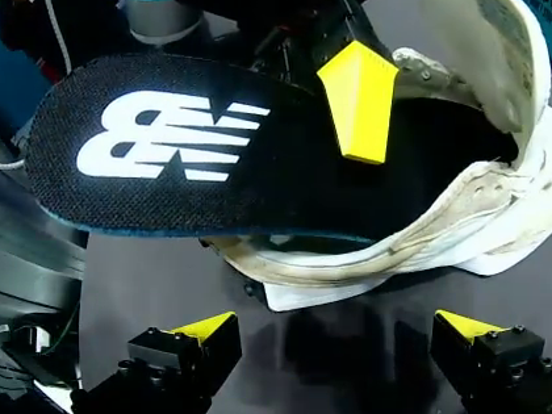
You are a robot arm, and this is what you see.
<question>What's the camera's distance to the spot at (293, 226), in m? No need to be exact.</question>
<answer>The camera is 0.08 m from the spot at (293, 226).</answer>
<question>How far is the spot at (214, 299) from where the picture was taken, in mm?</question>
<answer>205 mm from the camera.</answer>
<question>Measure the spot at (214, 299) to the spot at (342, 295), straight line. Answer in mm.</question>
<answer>Looks like 99 mm.</answer>
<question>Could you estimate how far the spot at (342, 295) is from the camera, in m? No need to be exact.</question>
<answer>Its depth is about 0.17 m.</answer>
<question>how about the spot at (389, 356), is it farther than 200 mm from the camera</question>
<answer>No</answer>
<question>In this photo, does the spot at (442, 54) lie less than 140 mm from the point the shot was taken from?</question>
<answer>No</answer>
